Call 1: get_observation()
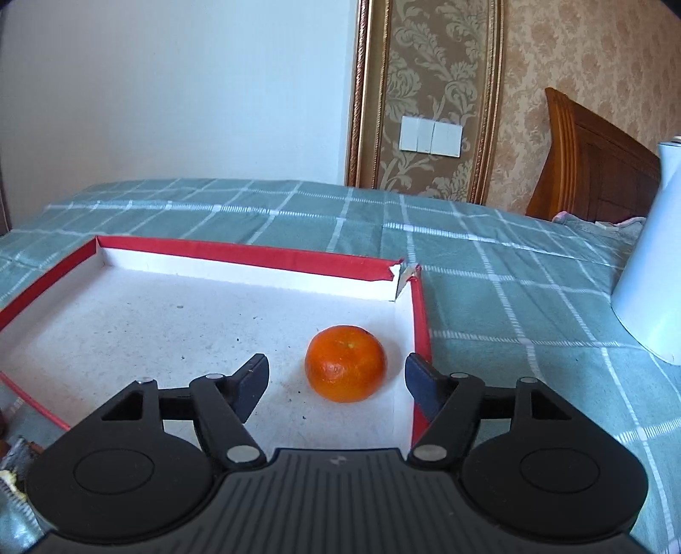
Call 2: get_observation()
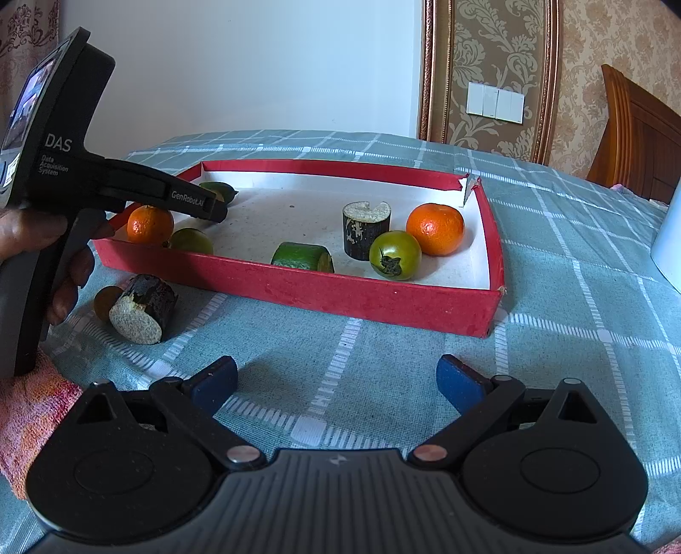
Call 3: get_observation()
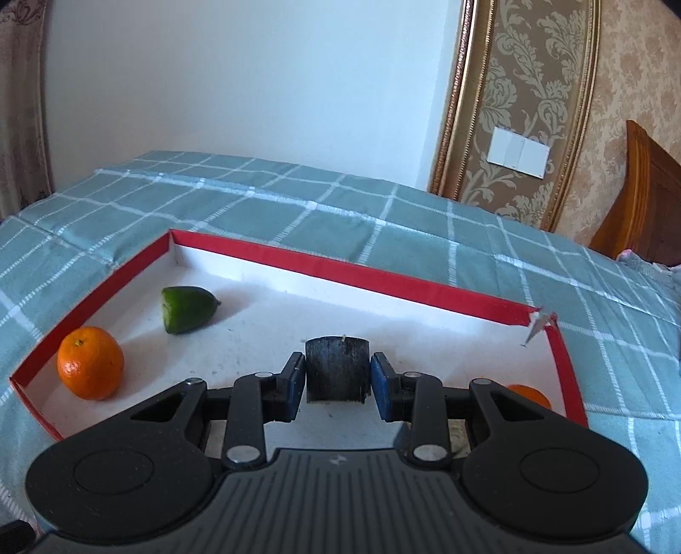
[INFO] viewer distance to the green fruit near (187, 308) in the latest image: 187 mm
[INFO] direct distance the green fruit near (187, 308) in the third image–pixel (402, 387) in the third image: 149 mm
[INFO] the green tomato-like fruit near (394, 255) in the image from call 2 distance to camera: 194 mm
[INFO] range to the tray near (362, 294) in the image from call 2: 169 mm
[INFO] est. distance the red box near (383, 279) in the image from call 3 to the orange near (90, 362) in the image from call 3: 197 mm
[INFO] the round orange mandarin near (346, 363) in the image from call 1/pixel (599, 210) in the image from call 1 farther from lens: pixel (599, 210) in the image from call 1
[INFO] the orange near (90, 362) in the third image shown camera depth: 127 mm
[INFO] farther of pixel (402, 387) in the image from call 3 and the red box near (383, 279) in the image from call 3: the red box near (383, 279) in the image from call 3
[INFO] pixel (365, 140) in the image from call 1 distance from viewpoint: 710 mm
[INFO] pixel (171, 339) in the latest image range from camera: 190 mm
